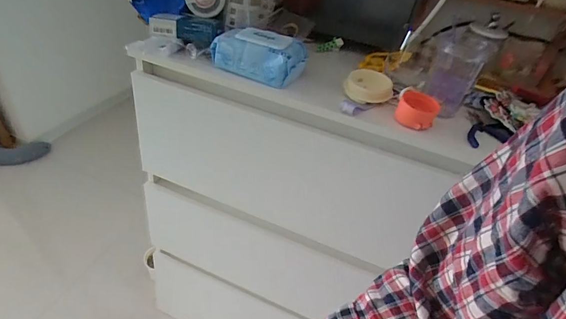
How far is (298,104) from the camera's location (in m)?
0.662

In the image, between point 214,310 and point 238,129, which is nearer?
point 238,129

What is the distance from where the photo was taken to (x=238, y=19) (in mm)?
803

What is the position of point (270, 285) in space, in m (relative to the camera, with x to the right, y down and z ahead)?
(-0.036, 0.355, 0.996)

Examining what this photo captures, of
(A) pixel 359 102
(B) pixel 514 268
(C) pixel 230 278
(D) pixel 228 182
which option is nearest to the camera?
(B) pixel 514 268

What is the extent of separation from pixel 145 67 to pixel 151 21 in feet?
0.332

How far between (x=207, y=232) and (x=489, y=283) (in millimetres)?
808

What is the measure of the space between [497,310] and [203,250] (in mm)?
873

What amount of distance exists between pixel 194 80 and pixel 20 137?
5.339 ft

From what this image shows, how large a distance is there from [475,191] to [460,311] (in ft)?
0.339

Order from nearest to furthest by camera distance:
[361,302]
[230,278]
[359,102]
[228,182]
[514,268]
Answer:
[514,268] → [361,302] → [359,102] → [228,182] → [230,278]

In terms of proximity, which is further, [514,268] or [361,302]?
[361,302]

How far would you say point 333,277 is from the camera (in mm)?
864

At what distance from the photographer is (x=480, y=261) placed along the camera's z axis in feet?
0.850

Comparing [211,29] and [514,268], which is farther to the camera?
[211,29]

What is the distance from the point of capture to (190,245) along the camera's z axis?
1.029 metres

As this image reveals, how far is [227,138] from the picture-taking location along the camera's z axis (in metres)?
0.780

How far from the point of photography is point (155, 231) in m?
1.074

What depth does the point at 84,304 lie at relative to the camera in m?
1.416

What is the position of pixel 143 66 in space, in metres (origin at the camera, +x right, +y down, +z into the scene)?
(-0.288, -0.190, 0.725)

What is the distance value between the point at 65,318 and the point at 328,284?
1148 mm

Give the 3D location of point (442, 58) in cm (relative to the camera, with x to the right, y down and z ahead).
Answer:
(28.1, -17.8, 66.7)

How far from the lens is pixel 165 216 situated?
1.013 m
